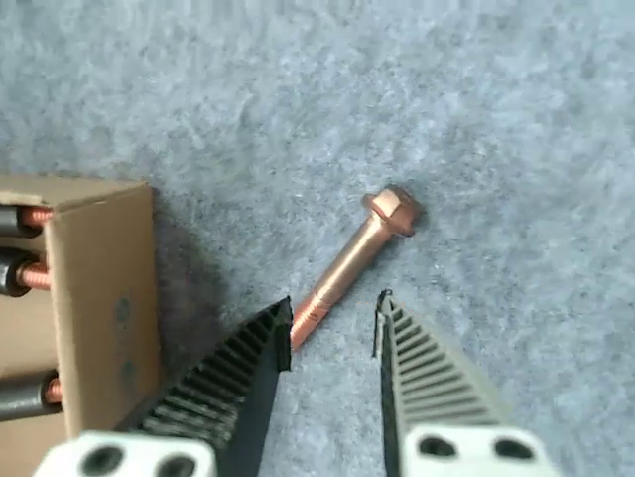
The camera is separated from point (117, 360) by 0.147 meters.
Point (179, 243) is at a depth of 0.168 meters.
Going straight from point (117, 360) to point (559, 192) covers 0.154 meters.
